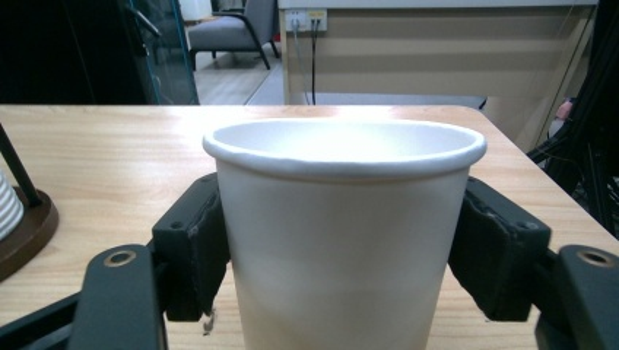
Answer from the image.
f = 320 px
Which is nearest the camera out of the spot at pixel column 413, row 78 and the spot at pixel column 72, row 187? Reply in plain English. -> The spot at pixel column 72, row 187 is closest.
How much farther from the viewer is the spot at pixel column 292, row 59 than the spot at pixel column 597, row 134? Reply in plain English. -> 0.35 m more distance.
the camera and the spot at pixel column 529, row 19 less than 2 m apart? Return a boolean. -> true
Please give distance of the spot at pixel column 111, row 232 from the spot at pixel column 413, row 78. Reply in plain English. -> Best guess: 1.39 m.
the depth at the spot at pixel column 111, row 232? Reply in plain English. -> 0.20 m, roughly.
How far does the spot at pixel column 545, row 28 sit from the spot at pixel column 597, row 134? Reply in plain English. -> 0.49 m or so.
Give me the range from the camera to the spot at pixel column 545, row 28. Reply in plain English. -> Maybe 1.24 m.
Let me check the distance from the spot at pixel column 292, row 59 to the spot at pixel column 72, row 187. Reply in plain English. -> About 1.26 m.
